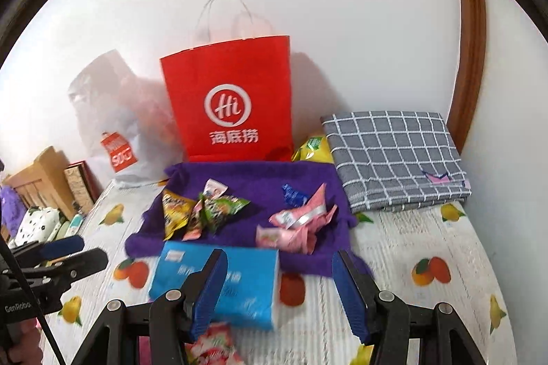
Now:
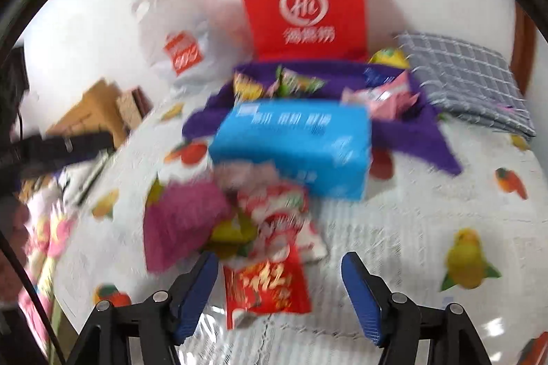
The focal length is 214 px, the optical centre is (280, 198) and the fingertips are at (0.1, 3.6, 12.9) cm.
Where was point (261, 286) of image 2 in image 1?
out of view
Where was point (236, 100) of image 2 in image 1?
[166, 223]
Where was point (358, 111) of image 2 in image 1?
[267, 259]
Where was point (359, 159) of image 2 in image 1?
[263, 316]
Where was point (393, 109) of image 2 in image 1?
[306, 237]
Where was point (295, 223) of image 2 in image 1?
[223, 354]
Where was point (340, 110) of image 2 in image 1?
[252, 259]
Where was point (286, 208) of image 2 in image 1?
[215, 347]
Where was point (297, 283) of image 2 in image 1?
out of view
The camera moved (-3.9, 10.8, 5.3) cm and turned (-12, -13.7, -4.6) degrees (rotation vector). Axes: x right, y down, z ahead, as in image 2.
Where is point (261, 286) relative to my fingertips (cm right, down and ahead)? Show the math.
In image 1: out of view, so can't triangulate
Estimated depth ≈ 14.2 cm
Right of the camera ≈ -1.3 cm
Down from the camera ≈ 6.2 cm
Offset = (right, down, depth) - fingertips = (-1.3, 6.2, 14.2) - (0.1, 3.6, 12.9) = (-1.4, 2.6, 1.3) cm
If I closed now, would that point be between the fingertips? no
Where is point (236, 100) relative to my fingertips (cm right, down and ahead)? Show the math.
In image 1: (166, 223)
Lens distortion: too large to triangulate
Estimated depth ≈ 29.8 cm
Right of the camera ≈ -6.7 cm
Down from the camera ≈ -15.2 cm
Offset = (right, down, depth) - fingertips = (-6.7, -15.2, 29.8) - (0.1, 3.6, 12.9) = (-6.8, -18.8, 16.9) cm
If I closed now, would that point be between the fingertips? no
